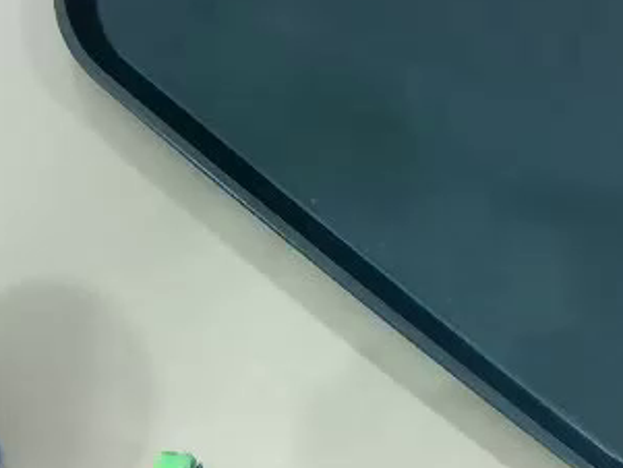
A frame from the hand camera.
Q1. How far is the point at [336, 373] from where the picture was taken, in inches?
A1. Around 10.2 in.

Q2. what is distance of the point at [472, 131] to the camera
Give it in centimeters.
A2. 27.4 cm from the camera.

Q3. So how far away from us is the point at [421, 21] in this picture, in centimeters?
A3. The camera is 28.0 cm from the point at [421, 21].

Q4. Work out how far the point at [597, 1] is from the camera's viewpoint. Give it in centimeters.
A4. Roughly 28.7 cm from the viewpoint.

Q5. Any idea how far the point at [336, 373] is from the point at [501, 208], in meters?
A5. It comes to 0.086 m.

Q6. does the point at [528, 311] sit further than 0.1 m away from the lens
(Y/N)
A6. Y

